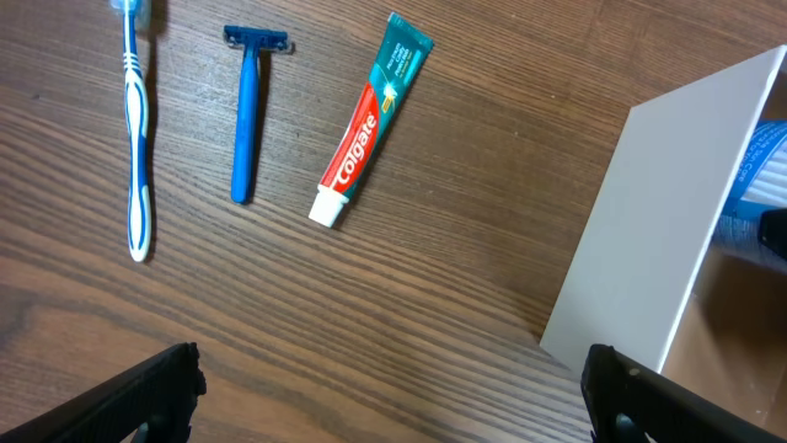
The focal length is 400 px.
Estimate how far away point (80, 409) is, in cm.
6.3
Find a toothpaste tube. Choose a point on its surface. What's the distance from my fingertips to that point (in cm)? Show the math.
Where the fingertips would meet: pixel (389, 363), depth ≈ 9.5 cm
Toothpaste tube: pixel (406, 47), depth ≈ 26.0 cm
Forward = object depth - fingertip depth = 26.0 - 9.5 = 16.5 cm
Right of the fingertips ≈ 0.9 cm
Down from the fingertips ≈ -14.8 cm
Distance = √(forward² + right² + down²) = √(16.5² + 0.9² + (-14.8)²) = 22.2 cm
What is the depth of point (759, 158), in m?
0.194
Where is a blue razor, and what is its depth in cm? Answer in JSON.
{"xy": [258, 41], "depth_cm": 25.4}
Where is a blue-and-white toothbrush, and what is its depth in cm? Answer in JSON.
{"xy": [135, 118], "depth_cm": 25.0}
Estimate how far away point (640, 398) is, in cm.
7.4
